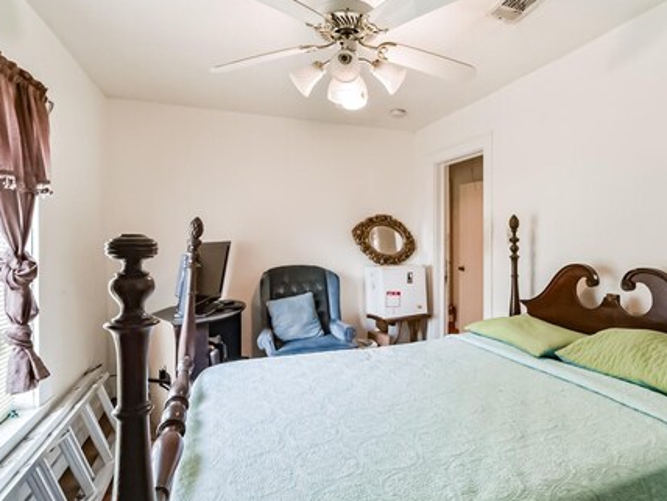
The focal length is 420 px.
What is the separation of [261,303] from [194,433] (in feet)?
7.68

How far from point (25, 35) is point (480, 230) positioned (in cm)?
352

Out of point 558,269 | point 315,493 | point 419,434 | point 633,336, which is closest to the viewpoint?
point 315,493

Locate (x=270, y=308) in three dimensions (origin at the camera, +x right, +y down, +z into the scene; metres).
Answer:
(-0.50, 0.47, 3.59)

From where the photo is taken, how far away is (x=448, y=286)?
400 centimetres

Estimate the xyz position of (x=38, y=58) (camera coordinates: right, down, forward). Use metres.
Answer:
(-1.47, -0.98, 2.25)

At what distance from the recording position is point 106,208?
11.7 feet

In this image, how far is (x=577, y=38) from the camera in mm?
2144

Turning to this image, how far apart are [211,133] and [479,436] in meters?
3.32

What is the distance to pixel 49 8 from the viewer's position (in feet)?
7.08

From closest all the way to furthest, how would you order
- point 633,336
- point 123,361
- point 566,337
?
1. point 123,361
2. point 633,336
3. point 566,337

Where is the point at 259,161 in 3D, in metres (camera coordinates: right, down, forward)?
(-0.65, -0.82, 3.89)

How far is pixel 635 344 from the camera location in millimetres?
1652

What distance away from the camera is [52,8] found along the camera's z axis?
2.16 metres

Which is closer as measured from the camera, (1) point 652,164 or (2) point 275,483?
(2) point 275,483

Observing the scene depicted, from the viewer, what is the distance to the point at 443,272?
3938mm

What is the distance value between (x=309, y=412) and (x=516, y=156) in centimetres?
227

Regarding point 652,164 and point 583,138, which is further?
point 583,138

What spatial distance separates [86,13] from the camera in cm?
219

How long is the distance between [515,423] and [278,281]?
269 cm

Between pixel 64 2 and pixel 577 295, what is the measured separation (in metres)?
3.06

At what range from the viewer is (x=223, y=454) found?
1.26m
